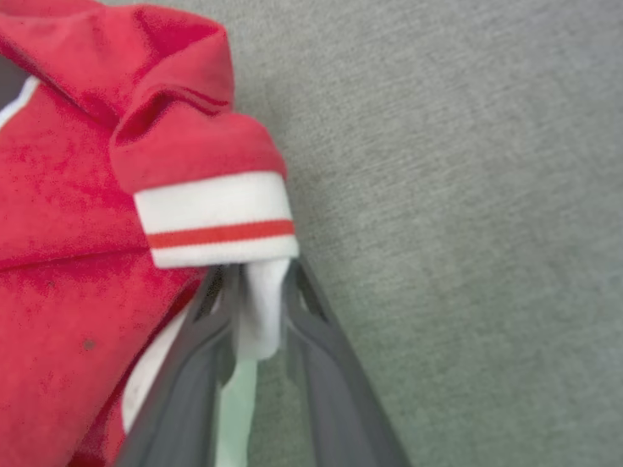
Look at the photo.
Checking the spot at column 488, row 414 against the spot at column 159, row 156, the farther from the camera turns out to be the spot at column 488, row 414.
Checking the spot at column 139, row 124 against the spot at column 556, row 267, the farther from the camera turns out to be the spot at column 556, row 267.
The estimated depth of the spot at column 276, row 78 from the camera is 145 mm.
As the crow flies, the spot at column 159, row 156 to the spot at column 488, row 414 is 105 mm.
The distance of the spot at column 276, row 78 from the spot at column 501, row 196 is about 82 mm.
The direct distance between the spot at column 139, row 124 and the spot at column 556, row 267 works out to 113 mm.
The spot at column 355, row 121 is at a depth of 137 mm.
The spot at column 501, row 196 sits 126 mm from the camera.
